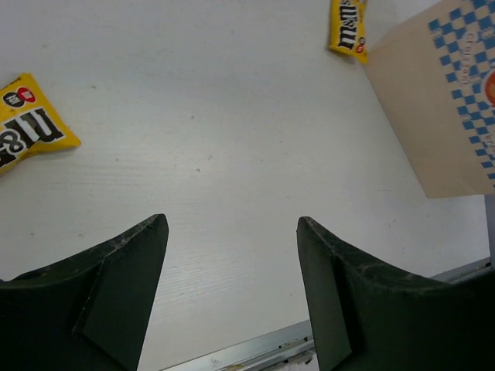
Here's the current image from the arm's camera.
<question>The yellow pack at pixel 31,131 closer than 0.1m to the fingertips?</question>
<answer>No.</answer>
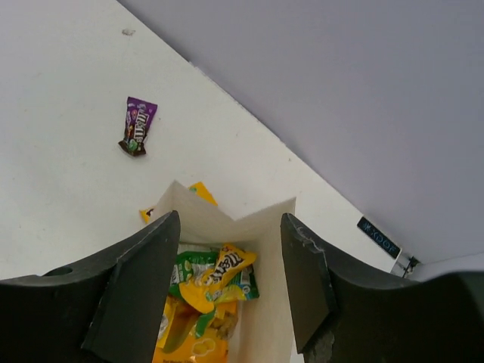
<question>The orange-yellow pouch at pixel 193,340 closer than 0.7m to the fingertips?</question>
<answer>Yes.</answer>
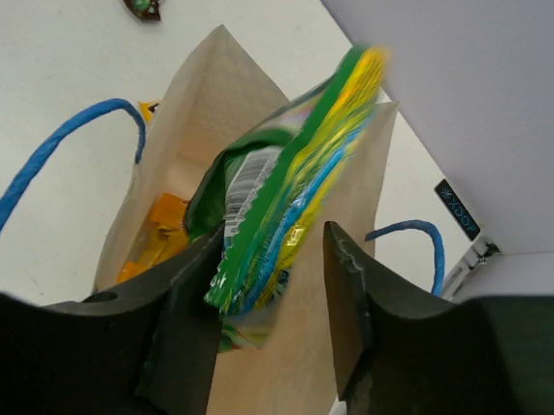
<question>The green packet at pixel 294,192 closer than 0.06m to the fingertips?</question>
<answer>Yes.</answer>
